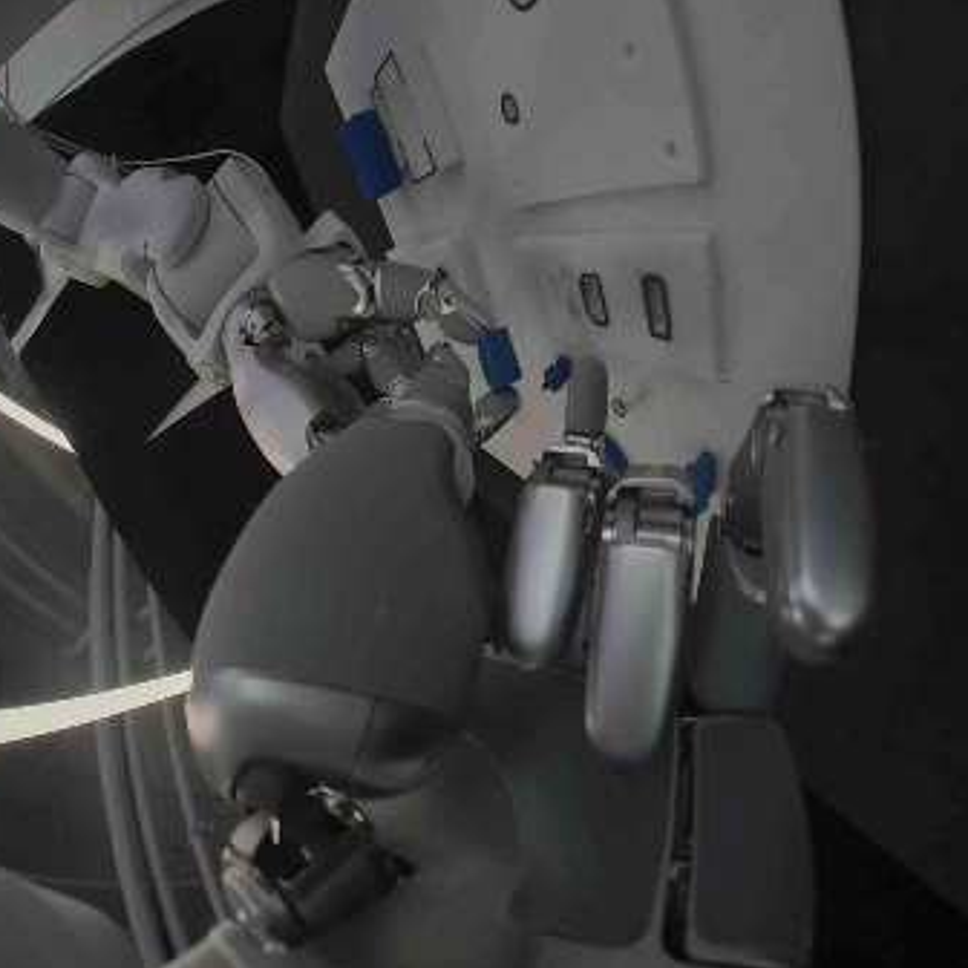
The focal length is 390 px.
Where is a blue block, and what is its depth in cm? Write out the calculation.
Pixel: (367, 148)
Edges: (356, 117), (384, 193)
Size in pixels = sqrt((384 - 356)**2 + (193 - 117)**2) = 81 px
True size ~ 5.3 cm
Depth = focal length * true size / size in pixels = 390 * 5.3 / 81 = 25.5 cm
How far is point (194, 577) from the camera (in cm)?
129.9
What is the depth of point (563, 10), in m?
0.105
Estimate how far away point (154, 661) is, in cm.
223.1
